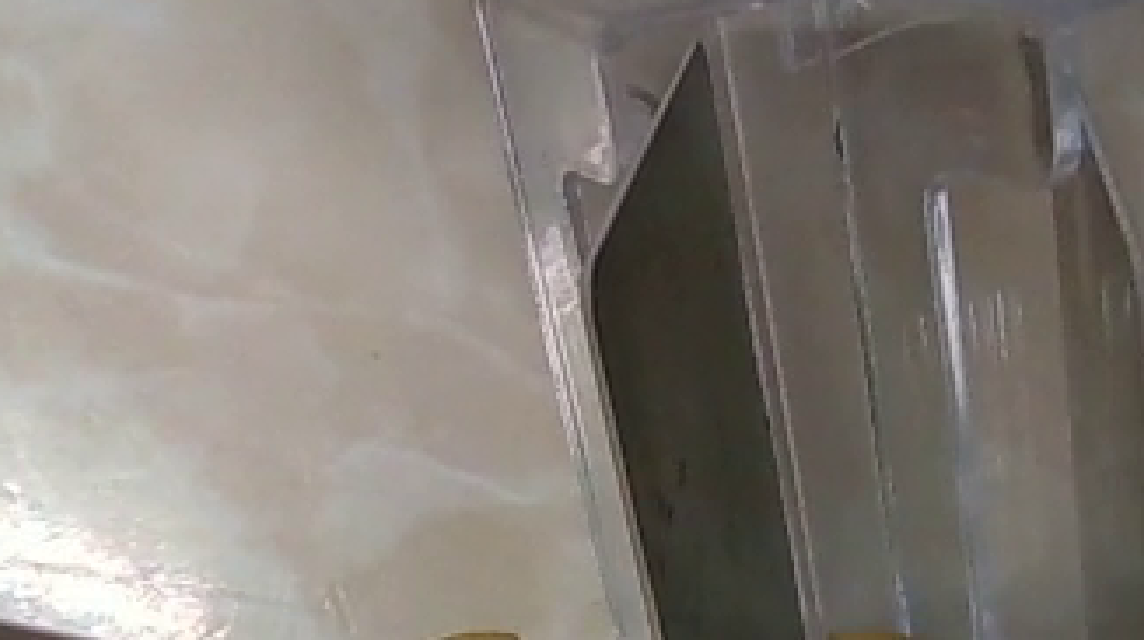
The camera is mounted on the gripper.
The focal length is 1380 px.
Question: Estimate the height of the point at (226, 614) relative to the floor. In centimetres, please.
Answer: 0.0 cm

